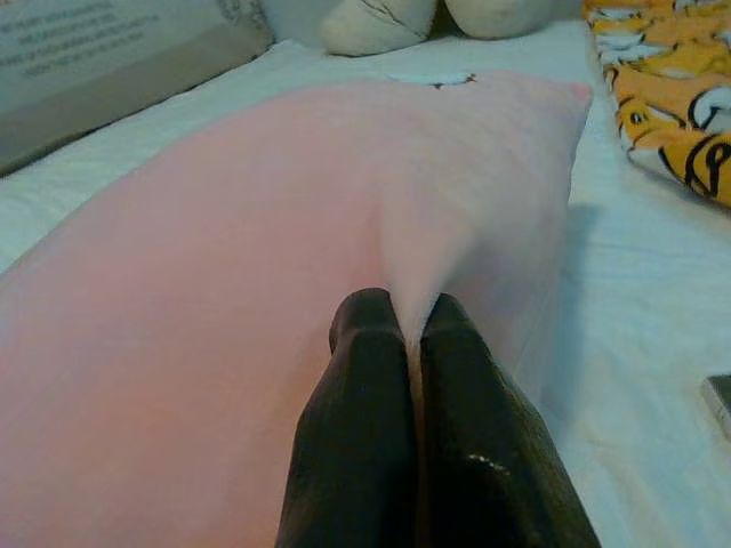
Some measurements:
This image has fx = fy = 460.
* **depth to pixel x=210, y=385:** 0.11 meters
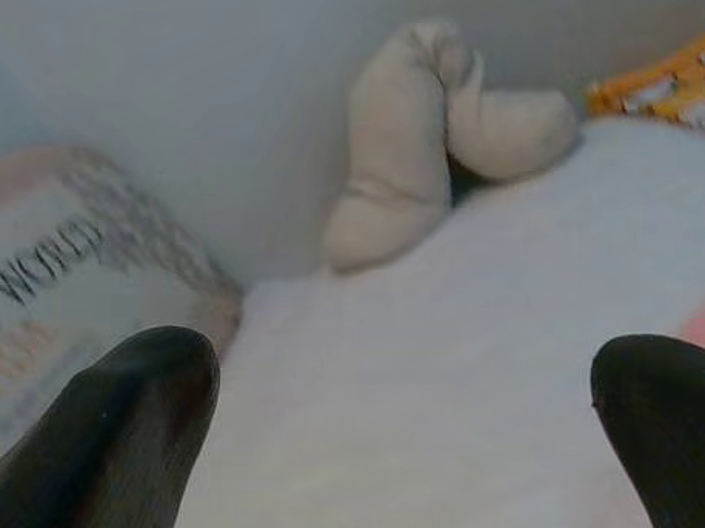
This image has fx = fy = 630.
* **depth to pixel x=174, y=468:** 0.09 meters
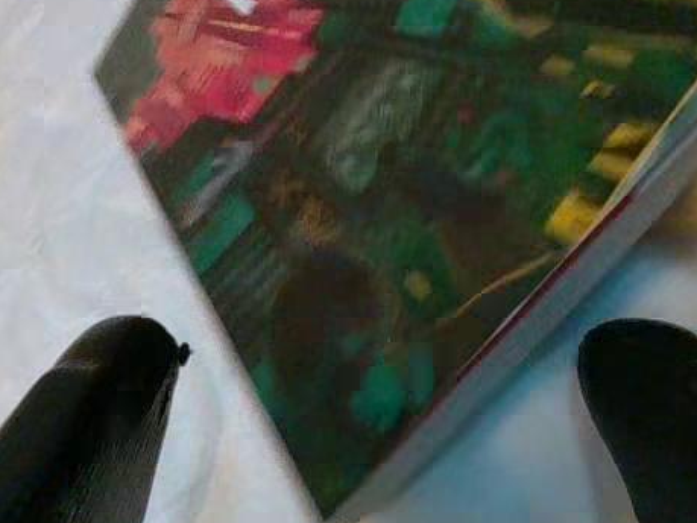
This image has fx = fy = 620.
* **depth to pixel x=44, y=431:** 0.07 meters
